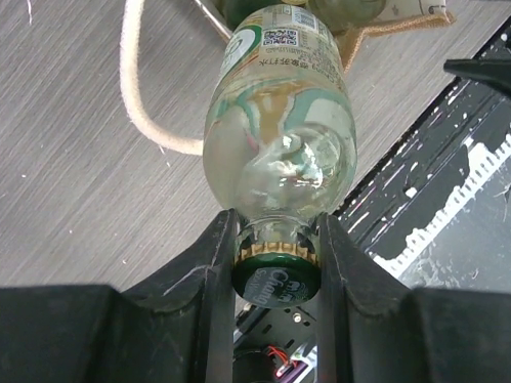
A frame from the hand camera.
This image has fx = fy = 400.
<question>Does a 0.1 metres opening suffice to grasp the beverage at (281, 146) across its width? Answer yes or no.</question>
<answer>yes</answer>
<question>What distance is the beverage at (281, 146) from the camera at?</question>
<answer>approx. 0.136 metres</answer>
